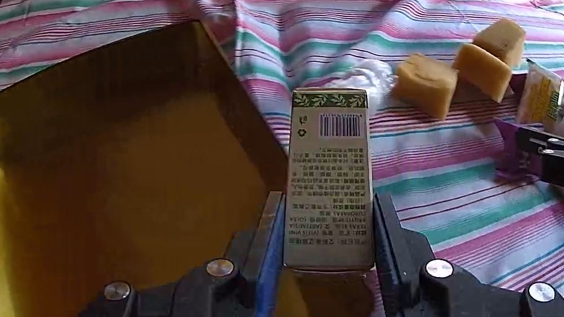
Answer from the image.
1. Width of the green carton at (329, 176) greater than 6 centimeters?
No
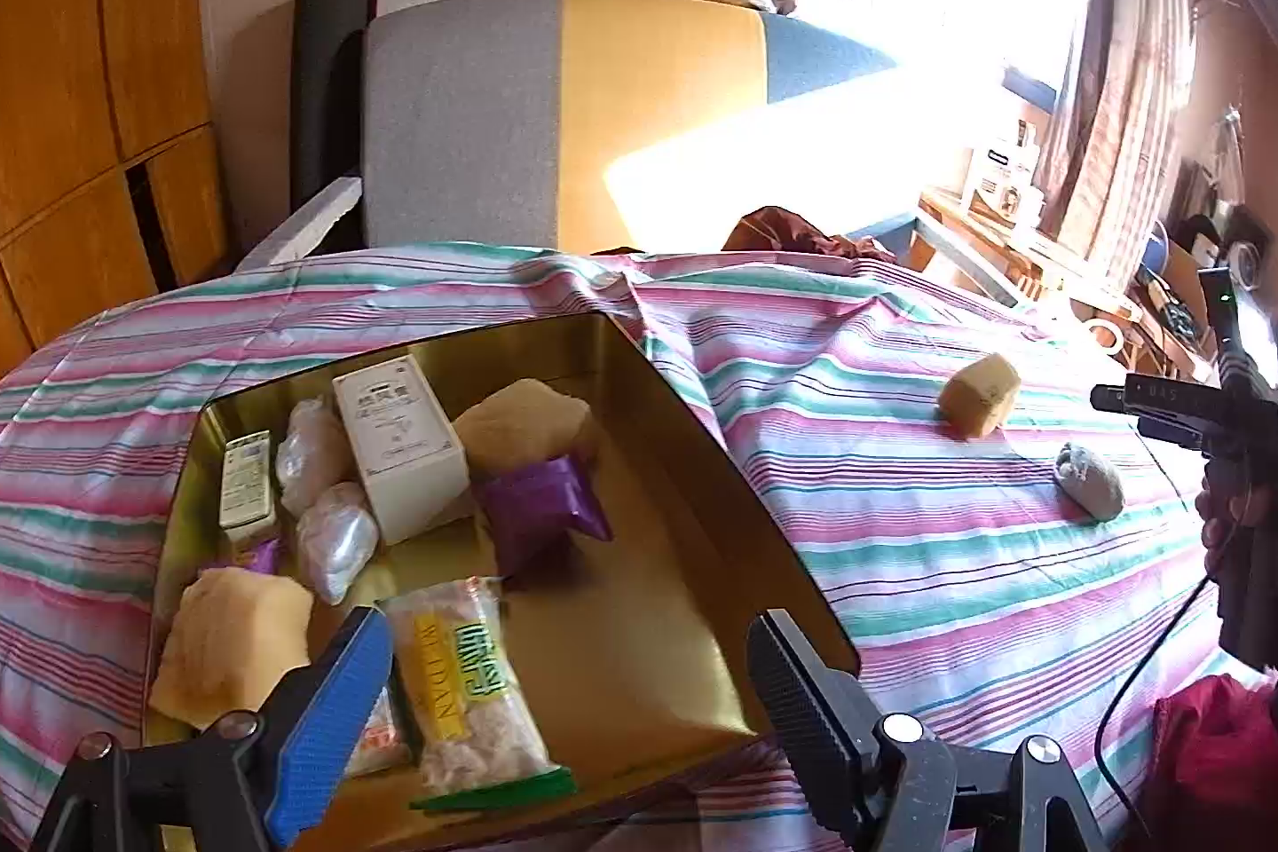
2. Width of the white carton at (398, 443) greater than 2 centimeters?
Yes
